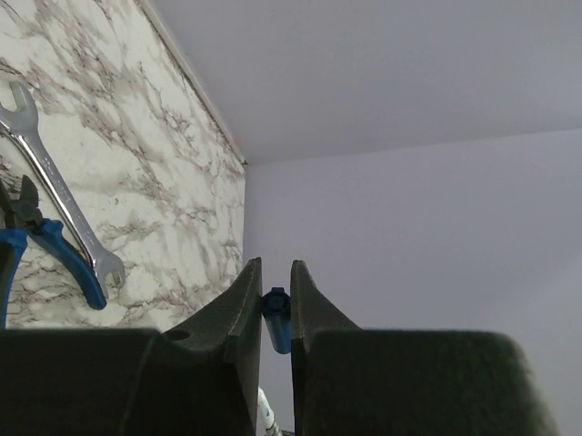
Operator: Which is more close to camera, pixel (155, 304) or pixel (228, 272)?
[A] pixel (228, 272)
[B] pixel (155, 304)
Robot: B
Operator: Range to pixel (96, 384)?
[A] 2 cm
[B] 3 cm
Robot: B
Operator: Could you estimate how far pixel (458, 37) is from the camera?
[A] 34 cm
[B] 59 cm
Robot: B
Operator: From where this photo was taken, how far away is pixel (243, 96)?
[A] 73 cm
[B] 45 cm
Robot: A
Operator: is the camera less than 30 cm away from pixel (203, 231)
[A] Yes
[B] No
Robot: B
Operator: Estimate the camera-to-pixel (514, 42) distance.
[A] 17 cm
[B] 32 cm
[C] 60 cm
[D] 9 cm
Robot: C
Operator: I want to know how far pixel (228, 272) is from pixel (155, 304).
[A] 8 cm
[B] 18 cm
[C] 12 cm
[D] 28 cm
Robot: D
